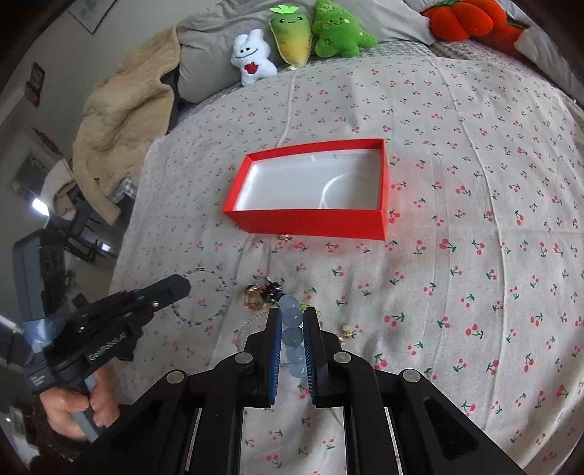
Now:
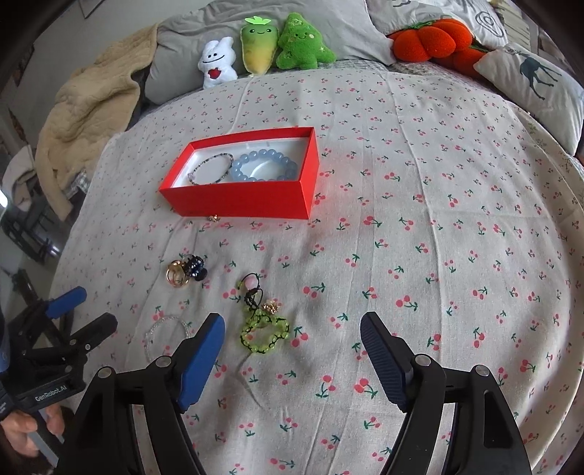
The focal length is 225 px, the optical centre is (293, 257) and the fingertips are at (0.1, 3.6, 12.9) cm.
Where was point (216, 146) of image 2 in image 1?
[277, 158]
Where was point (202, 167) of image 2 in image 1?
[266, 181]
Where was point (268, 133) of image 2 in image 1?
[333, 145]
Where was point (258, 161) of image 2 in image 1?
[327, 176]
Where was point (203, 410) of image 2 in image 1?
[287, 427]
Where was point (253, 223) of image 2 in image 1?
[328, 244]
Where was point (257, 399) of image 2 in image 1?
[339, 419]
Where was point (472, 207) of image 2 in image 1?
[536, 224]
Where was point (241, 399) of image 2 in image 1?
[325, 420]
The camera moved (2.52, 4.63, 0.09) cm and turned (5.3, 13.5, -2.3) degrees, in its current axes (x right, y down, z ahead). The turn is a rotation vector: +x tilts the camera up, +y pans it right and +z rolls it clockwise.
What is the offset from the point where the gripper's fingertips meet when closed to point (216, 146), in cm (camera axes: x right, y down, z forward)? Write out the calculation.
Same point in image 1: (277, 158)
Lens distortion: too large to triangulate
Depth ≈ 26.4 cm
Right of the camera ≈ -10.2 cm
Down from the camera ≈ -14.9 cm
From the fingertips = (right, down, depth) − fingertips = (-10.2, -14.9, 26.4) − (0.1, 3.6, 12.9) = (-10.3, -18.5, 13.5) cm
Is that point where the fingertips would close? no
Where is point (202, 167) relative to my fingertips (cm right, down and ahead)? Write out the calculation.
Same point in image 1: (266, 181)
Lens distortion: too large to triangulate
Depth ≈ 26.1 cm
Right of the camera ≈ -11.8 cm
Down from the camera ≈ -11.8 cm
From the fingertips = (right, down, depth) − fingertips = (-11.8, -11.8, 26.1) − (0.1, 3.6, 12.9) = (-11.9, -15.4, 13.2) cm
Is that point where the fingertips would close? no
